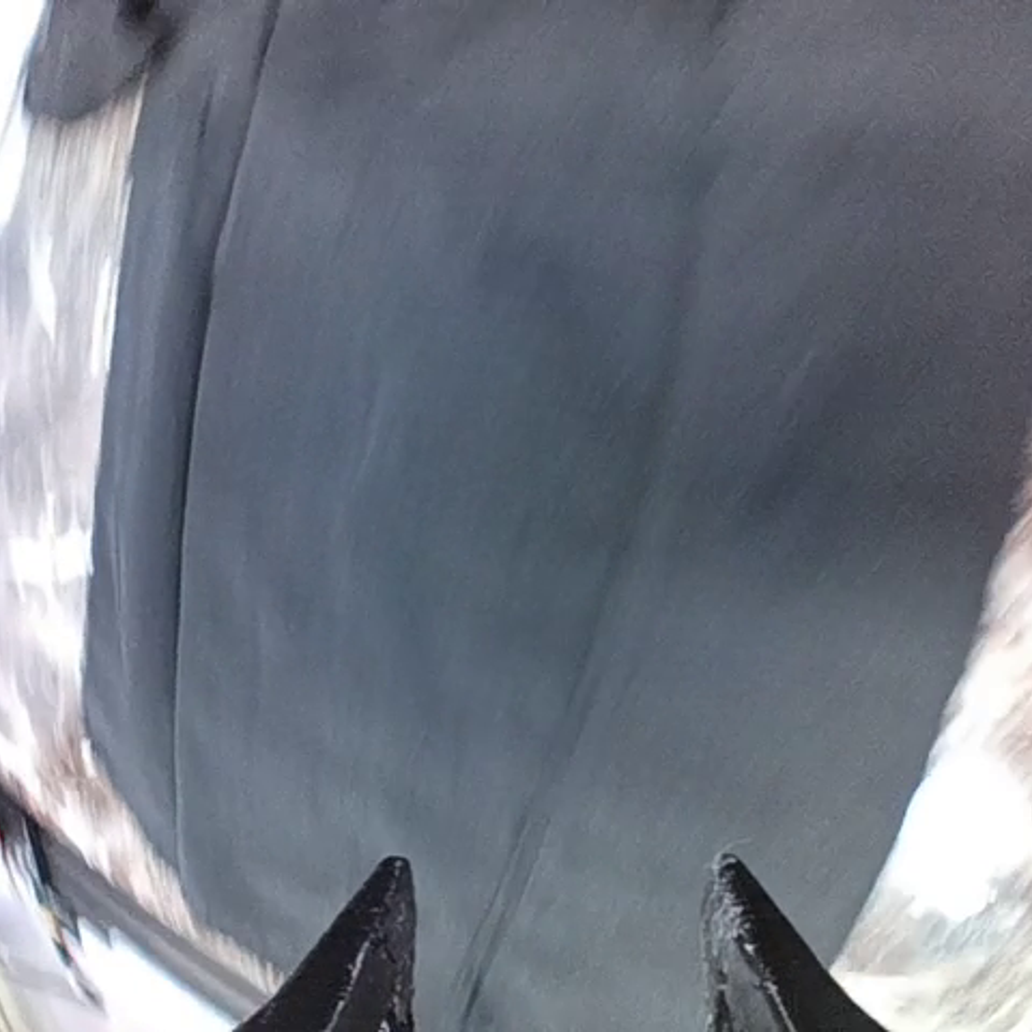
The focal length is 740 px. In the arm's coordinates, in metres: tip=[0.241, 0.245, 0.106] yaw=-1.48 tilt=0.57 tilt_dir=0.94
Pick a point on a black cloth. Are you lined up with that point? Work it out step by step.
Black cloth: at (579, 428)
Going straight down, the gripper lands at: (723, 697)
Gap right in the image ≈ -0.039 m
Gap up in the image ≈ 0.067 m
Image right, in the arm's axes = (cos(yaw), sin(yaw)) = (cos(-1.48), sin(-1.48)) = (0.091, -0.996)
Image up, in the arm's axes = (-sin(yaw), cos(yaw)) = (0.996, 0.091)
Move = gap right × image right + gap up × image up = -0.039 × (0.091, -0.996) + 0.067 × (0.996, 0.091) = (0.063, 0.045) m
Goal = tip + move = (0.241, 0.245) + (0.063, 0.045) = (0.304, 0.290) m
Length of the move = √(0.063² + 0.045²) = 0.077 m
Lined up (within 0.02 m)? 0.077 ≥ 0.02, so no
